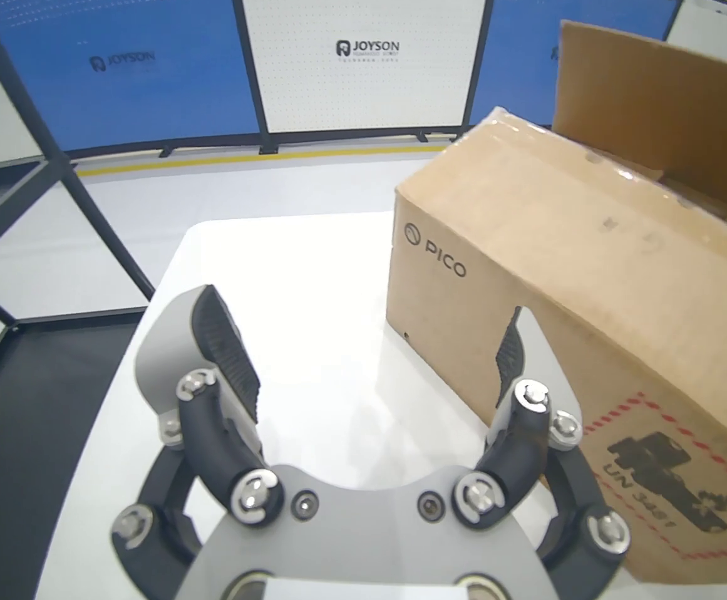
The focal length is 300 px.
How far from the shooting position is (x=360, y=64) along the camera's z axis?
6.057 ft

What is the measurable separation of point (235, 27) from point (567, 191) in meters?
2.246

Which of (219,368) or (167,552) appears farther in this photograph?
(219,368)

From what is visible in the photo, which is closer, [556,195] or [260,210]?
[556,195]

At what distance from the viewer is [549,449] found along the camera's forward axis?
78 millimetres

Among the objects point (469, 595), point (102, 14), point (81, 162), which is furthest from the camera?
point (81, 162)

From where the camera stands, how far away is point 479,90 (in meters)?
2.027

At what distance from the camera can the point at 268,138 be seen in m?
2.100

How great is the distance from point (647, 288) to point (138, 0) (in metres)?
2.496

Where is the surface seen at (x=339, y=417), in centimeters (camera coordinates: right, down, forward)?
(-2.2, 10.9, 27.9)

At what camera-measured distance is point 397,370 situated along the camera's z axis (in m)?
0.310

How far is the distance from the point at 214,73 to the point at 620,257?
2379mm

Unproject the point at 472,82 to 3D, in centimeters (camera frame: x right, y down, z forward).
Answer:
(75.2, -151.1, 198.3)

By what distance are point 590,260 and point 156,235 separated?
1851 mm

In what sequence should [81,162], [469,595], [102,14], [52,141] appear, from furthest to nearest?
[81,162] > [102,14] > [52,141] > [469,595]

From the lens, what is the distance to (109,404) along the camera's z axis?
28.7 centimetres

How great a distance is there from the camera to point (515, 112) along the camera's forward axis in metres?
2.157

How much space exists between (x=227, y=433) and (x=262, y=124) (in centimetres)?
241.6

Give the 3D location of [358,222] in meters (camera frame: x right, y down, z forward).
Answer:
(-0.007, -0.125, 0.480)

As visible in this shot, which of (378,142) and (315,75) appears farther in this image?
(378,142)

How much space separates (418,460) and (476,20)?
247.1cm

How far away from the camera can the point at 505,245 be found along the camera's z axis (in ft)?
0.599

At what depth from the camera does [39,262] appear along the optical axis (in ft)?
4.511
